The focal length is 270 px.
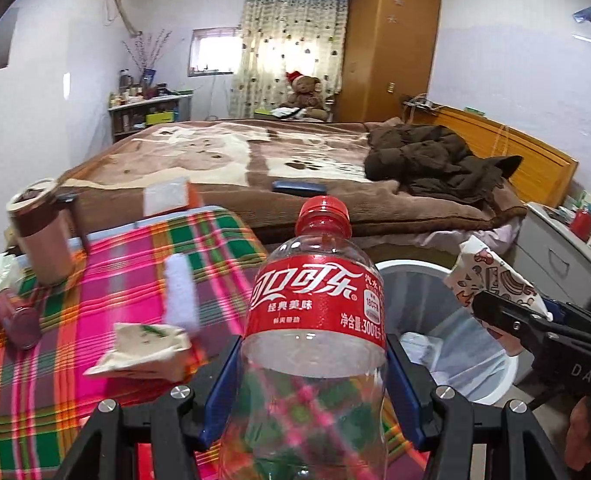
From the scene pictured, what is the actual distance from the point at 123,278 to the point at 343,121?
2.41 meters

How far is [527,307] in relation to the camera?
109 millimetres

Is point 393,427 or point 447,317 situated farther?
point 447,317

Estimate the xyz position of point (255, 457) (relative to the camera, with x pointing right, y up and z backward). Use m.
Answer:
(-0.013, -0.064, -0.059)

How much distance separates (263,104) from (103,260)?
97.58 inches

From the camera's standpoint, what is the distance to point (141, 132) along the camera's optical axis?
4.308 ft

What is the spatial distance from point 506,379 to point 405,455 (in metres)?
0.16

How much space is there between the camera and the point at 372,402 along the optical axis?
7.3cm

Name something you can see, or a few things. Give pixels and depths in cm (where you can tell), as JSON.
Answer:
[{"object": "empty bottle", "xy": [315, 319], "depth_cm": 8.2}, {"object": "wrapper", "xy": [142, 347], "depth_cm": 19.7}, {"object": "desk", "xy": [34, 406]}]

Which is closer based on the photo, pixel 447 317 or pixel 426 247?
pixel 447 317

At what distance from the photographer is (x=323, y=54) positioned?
2.15m

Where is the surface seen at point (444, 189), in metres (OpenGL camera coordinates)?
(0.499, 0.185, -0.796)

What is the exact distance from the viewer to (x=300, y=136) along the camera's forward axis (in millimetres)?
1390

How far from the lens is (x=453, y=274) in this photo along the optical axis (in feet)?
0.51

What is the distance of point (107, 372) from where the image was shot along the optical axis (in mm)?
150

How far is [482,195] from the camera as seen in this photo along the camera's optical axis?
2.508ft

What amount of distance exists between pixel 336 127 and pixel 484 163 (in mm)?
1191

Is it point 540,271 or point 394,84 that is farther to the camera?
point 394,84
